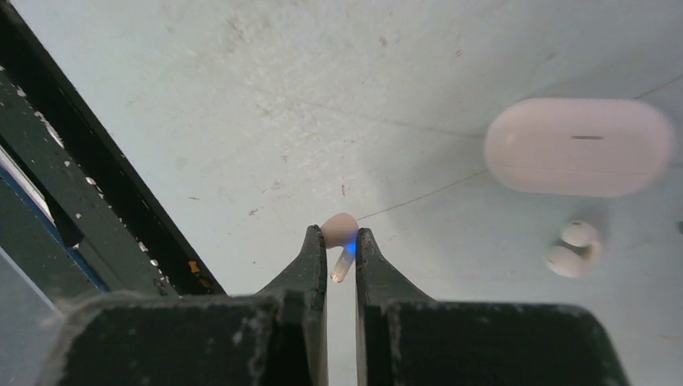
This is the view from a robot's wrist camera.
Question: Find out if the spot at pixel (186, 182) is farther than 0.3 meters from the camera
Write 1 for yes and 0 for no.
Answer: 0

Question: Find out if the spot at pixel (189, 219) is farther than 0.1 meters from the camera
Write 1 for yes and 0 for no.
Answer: 1

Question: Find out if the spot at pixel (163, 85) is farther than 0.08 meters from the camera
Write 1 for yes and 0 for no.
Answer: 1

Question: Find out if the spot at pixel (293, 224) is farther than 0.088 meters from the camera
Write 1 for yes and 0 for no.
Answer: 1

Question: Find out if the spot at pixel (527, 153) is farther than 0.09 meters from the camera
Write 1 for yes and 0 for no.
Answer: 1

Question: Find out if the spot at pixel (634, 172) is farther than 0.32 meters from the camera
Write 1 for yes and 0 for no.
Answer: 0

